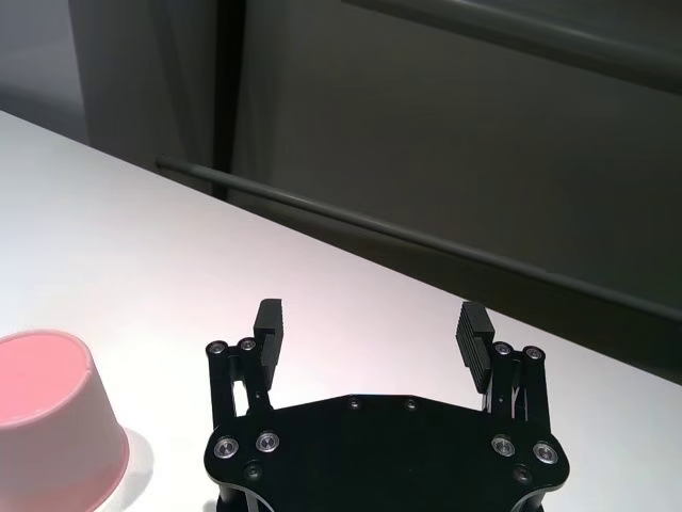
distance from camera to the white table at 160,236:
411 millimetres.
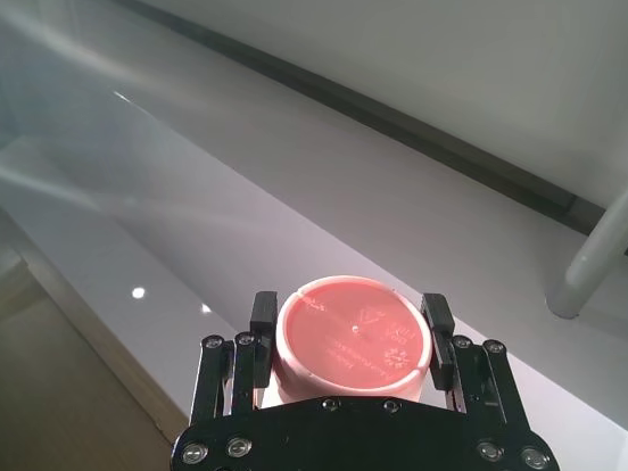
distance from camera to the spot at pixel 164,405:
1080 millimetres.
